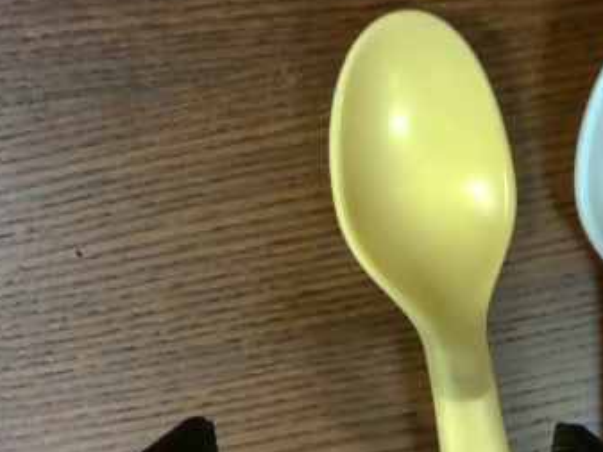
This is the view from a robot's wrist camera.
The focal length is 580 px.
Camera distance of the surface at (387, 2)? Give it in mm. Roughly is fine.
roughly 107 mm
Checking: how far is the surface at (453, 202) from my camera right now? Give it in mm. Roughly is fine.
roughly 99 mm
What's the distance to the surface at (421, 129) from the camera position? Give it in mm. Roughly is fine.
roughly 96 mm
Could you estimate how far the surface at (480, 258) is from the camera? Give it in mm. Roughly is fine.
roughly 101 mm
